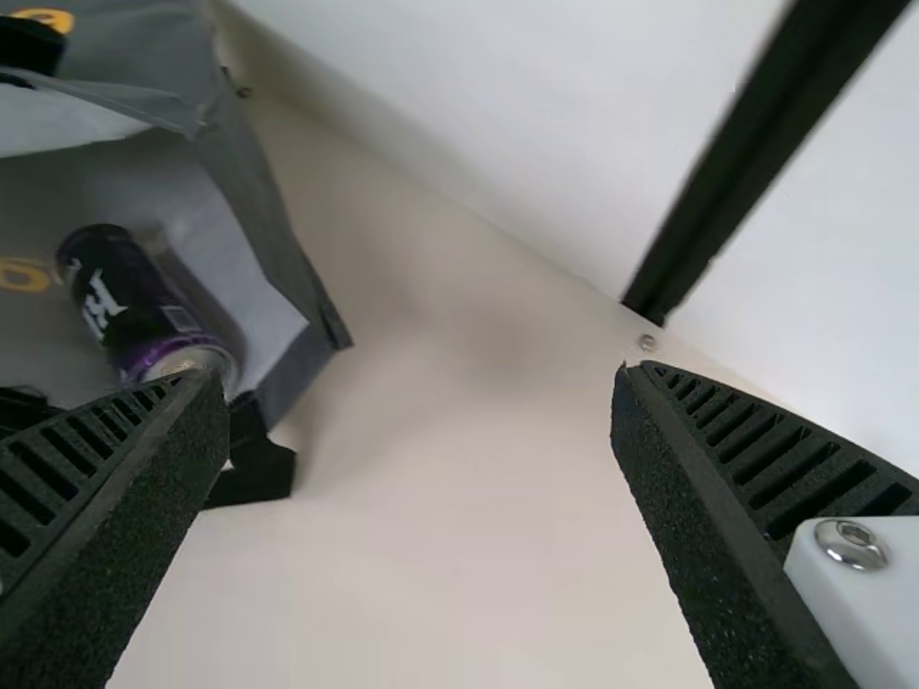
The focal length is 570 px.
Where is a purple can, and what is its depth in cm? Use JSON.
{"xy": [138, 319], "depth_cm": 31.0}
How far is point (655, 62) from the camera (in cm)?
29.0
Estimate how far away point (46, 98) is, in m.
0.234
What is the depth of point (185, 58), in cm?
27.2
